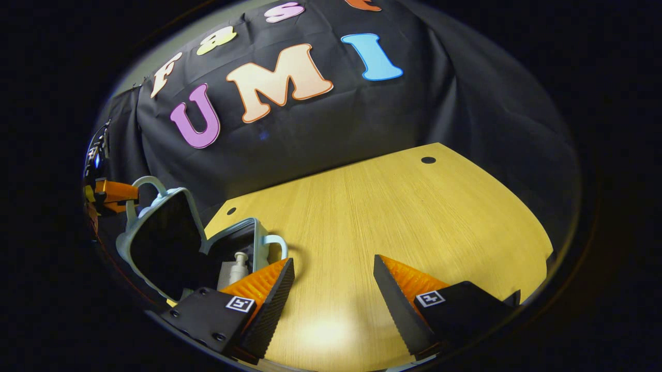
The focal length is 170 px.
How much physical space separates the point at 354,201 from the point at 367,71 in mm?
556

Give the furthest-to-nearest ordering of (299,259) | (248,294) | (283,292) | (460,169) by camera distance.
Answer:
(460,169), (299,259), (283,292), (248,294)

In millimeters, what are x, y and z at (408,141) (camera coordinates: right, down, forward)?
(333, -250, 632)

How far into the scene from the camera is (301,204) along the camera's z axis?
1.807 ft

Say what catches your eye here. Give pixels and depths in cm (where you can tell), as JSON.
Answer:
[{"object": "suitcase", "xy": [155, 243]}, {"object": "white pump bottle", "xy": [235, 268], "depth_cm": 34.0}, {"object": "bare desk", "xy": [403, 206], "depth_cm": 39.6}]

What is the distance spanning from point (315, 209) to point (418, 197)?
306 millimetres

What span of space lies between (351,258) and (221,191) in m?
0.76

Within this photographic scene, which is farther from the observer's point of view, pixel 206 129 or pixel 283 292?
pixel 206 129

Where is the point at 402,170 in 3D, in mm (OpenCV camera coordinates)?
(247, -84, 532)

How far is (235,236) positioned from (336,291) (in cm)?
34.7

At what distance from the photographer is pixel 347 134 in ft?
2.00

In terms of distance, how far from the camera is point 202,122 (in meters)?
0.50

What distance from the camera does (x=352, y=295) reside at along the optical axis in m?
0.24

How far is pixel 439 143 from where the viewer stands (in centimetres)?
61.0

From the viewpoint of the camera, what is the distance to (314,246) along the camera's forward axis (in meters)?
0.38

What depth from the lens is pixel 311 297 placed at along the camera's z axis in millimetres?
261

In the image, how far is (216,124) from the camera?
0.51m

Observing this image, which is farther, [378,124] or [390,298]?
[378,124]
